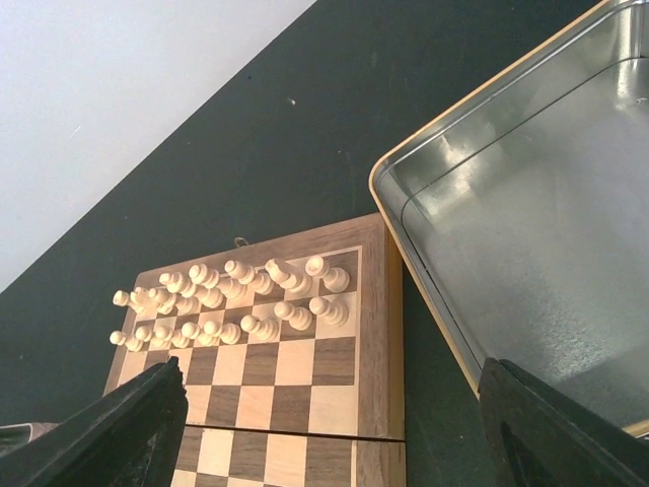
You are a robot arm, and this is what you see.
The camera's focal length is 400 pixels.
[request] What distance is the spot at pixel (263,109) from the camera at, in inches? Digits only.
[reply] 18.3
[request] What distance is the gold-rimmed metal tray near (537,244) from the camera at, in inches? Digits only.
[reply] 9.2
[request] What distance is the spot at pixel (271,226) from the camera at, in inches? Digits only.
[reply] 14.6
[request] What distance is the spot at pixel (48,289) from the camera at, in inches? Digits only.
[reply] 23.8
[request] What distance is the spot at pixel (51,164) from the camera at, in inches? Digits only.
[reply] 23.4
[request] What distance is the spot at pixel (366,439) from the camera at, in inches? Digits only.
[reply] 8.7
